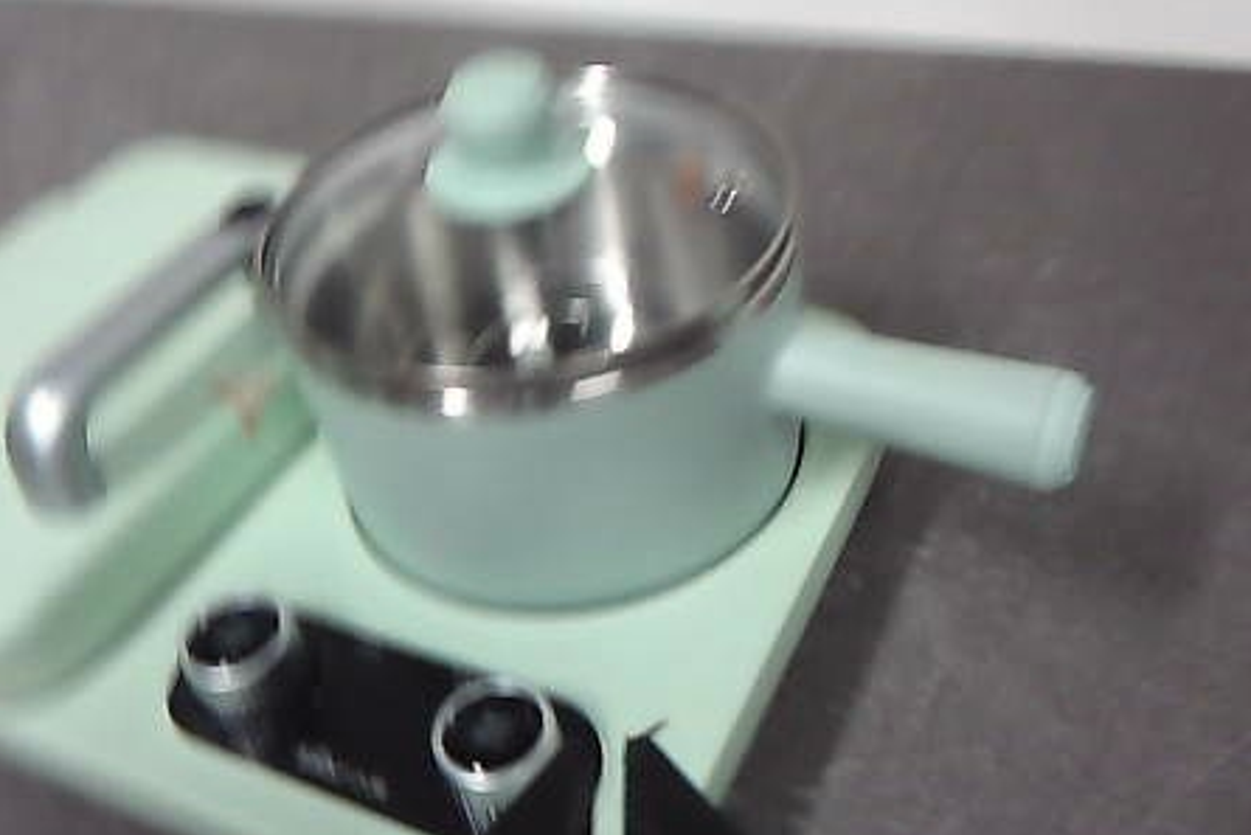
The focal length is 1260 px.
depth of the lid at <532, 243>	34 centimetres.
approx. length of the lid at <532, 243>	15 centimetres.
